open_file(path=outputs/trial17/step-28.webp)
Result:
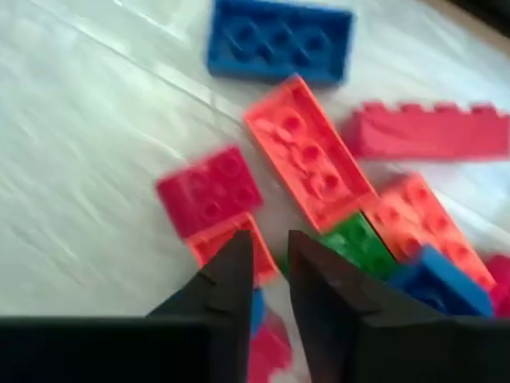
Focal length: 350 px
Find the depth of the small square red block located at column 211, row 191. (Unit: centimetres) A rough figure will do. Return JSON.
{"value_cm": 16}
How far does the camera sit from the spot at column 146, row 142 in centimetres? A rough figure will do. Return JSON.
{"value_cm": 18}
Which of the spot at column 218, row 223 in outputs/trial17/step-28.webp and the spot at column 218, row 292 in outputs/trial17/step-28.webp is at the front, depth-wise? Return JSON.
{"value": "spot at column 218, row 292 in outputs/trial17/step-28.webp"}
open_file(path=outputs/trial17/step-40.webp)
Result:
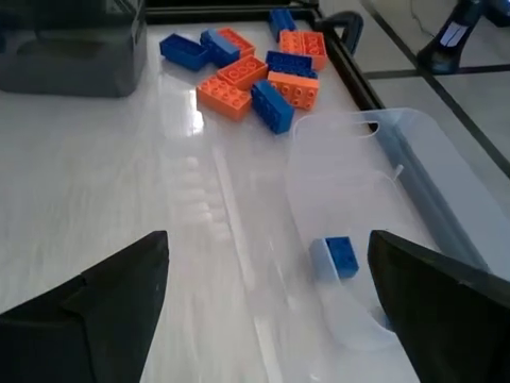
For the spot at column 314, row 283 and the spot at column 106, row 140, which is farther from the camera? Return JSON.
{"value": "spot at column 106, row 140"}
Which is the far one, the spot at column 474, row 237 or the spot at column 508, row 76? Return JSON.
{"value": "spot at column 508, row 76"}
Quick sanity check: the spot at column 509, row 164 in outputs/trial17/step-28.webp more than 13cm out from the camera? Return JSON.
{"value": true}
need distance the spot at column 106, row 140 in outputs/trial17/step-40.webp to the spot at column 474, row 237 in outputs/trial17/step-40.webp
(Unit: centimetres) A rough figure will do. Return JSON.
{"value_cm": 38}
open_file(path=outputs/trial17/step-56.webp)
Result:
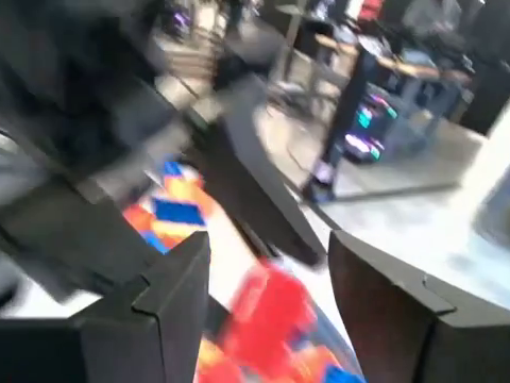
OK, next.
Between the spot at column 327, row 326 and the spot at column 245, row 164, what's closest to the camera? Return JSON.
{"value": "spot at column 245, row 164"}
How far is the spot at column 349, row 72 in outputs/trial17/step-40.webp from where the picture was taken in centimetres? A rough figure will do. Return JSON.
{"value_cm": 49}
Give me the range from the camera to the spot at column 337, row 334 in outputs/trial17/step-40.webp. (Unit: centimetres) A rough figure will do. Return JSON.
{"value_cm": 29}
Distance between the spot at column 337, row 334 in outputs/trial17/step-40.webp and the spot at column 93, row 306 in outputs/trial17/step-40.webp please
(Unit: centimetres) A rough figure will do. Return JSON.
{"value_cm": 26}
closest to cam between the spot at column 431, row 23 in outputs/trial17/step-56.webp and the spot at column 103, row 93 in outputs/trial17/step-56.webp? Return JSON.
{"value": "spot at column 103, row 93 in outputs/trial17/step-56.webp"}
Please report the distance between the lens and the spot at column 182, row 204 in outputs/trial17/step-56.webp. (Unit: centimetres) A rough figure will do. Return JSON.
{"value_cm": 45}
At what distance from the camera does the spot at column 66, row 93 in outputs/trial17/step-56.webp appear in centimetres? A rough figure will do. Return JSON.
{"value_cm": 12}
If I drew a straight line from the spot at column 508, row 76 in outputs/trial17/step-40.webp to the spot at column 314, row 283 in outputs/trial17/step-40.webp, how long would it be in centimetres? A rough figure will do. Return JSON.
{"value_cm": 255}
